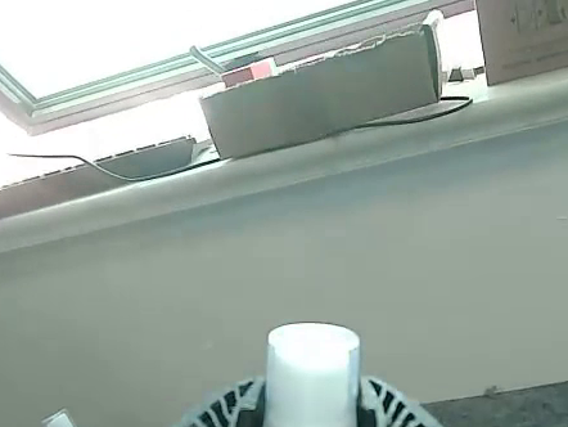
Question: Determine the physical width of the cardboard box located at (378, 79). Give it in centimeters. No need to be exact. Reply in plain English.
Answer: The real width of the cardboard box located at (378, 79) is roughly 5 cm.

Question: Please tell me how long the cardboard box located at (378, 79) is. Give it in centimeters. No need to be exact. Reply in plain English.
Answer: Based on the photo, the length of the cardboard box located at (378, 79) is estimated at 18 cm.

Question: Work out how far the cardboard box located at (378, 79) is from the camera's viewpoint. Give it in centimeters. No need to be exact. Reply in plain English.
Answer: The estimated depth of the cardboard box located at (378, 79) from the camera is 40 cm.

